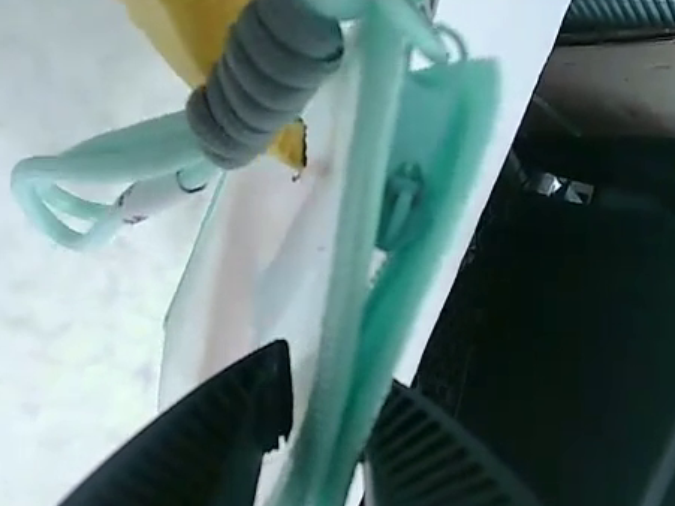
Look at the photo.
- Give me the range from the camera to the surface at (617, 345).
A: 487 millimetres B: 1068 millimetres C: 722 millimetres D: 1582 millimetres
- C
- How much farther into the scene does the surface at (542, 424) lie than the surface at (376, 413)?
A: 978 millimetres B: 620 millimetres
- B
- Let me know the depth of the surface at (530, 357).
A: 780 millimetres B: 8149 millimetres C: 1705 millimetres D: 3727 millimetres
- A
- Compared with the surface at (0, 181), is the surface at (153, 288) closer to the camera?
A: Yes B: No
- B
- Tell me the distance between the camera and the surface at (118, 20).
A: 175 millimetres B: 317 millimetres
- B
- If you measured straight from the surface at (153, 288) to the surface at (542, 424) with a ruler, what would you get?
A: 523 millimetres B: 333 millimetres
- A
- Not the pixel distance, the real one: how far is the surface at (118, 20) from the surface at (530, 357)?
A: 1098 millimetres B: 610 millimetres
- B
